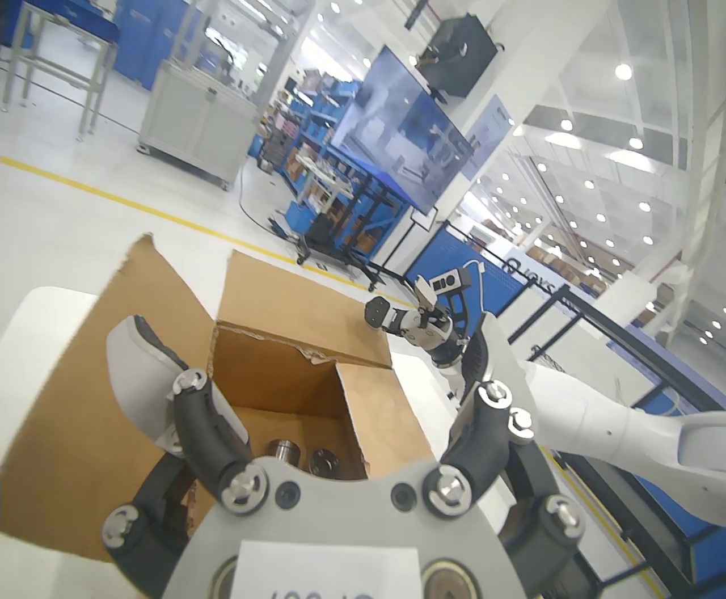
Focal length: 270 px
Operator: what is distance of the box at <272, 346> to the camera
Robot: 37 centimetres
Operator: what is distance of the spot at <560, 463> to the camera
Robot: 241 centimetres
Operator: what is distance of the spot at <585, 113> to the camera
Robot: 417 centimetres
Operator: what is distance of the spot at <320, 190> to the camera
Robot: 367 centimetres
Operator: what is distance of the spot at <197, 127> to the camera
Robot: 262 centimetres
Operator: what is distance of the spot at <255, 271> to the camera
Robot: 39 centimetres
